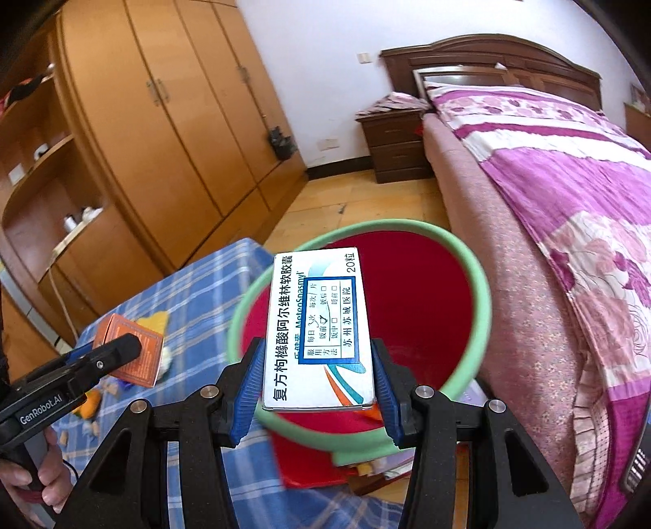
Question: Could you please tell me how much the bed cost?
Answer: The photo can't show that.

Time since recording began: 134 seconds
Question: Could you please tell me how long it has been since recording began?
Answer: It has been 134 seconds since recording began.

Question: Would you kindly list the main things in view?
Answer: There is a bed, a nightstand, a wooden wardrobe, a blue checked cloth, a round bin, a small box and a gripper.

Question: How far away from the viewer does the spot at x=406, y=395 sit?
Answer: About 7.5 centimeters.

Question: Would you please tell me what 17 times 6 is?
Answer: It is 102.

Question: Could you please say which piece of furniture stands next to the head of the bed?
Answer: A dark wooden nightstand with drawers stands next to the head of the bed.

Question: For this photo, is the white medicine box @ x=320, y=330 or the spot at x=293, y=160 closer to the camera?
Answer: The white medicine box @ x=320, y=330.

